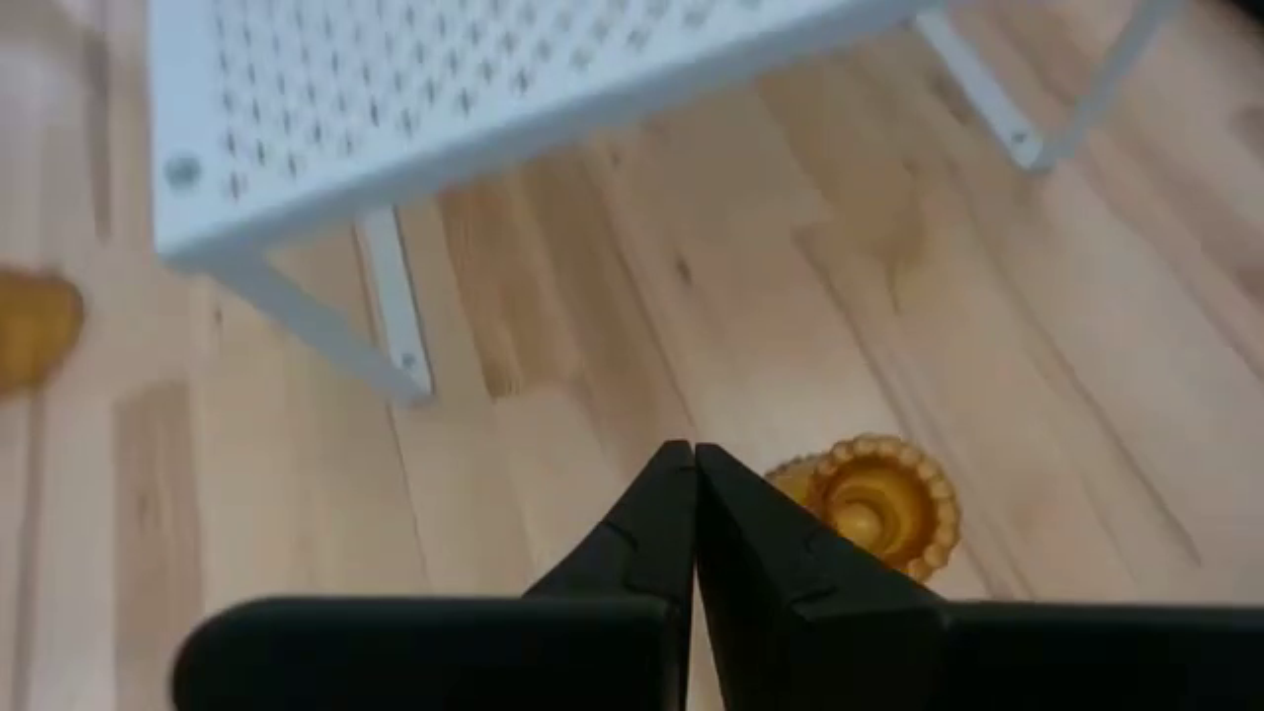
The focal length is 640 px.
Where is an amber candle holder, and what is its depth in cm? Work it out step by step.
Pixel: (42, 303)
Opposite edges: (41, 275), (41, 382)
Size in the image = 382 - 275 = 107 px
Physical size ≈ 5.3 cm
Depth = focal length * physical size / size in the image = 640 * 5.3 / 107 = 31.7 cm
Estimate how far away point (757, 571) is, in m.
0.067
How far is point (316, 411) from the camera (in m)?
0.287
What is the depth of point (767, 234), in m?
0.293
